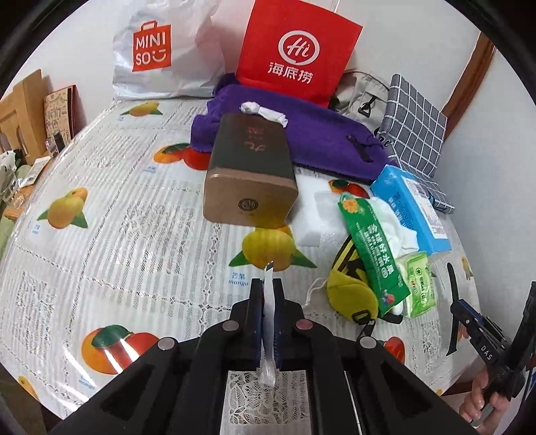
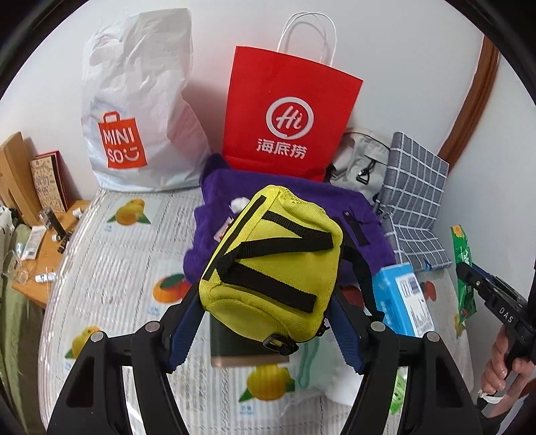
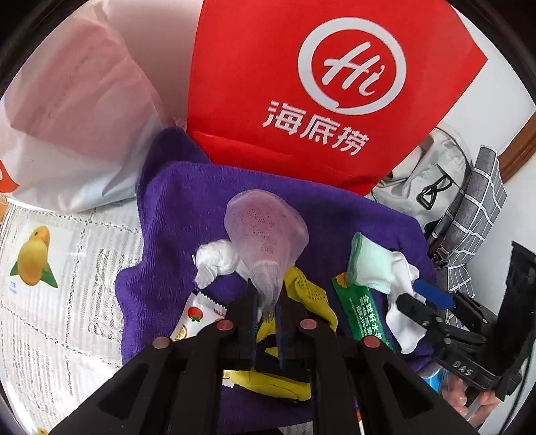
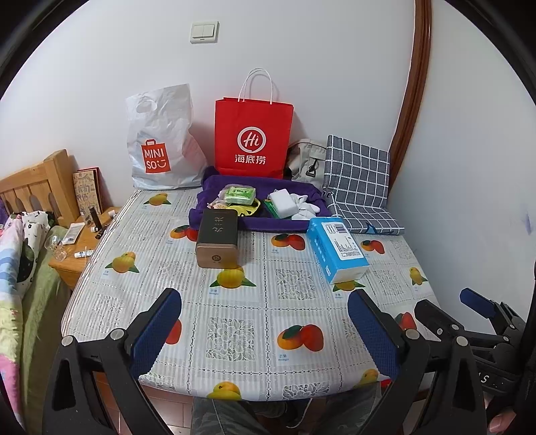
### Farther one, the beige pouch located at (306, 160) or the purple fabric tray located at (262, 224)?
The beige pouch.

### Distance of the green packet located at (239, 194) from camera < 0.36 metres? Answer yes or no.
No.

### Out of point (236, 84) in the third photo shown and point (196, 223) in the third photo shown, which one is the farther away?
Point (196, 223) in the third photo shown.

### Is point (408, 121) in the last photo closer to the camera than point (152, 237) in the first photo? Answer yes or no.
No.

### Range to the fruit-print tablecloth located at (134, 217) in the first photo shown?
0.179 metres.

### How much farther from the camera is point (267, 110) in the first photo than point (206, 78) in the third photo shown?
0.224 metres.

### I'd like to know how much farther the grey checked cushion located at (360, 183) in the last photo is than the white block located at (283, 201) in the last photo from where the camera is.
0.089 metres.

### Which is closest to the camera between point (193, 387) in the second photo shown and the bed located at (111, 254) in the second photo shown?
Point (193, 387) in the second photo shown.

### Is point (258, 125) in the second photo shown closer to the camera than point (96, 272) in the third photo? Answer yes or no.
No.

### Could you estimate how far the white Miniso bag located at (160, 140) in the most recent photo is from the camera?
0.456 metres.

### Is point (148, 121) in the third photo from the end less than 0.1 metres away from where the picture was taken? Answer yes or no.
No.

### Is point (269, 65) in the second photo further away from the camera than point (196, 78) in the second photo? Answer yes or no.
No.

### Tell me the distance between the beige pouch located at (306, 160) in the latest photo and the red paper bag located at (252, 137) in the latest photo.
0.198 metres.

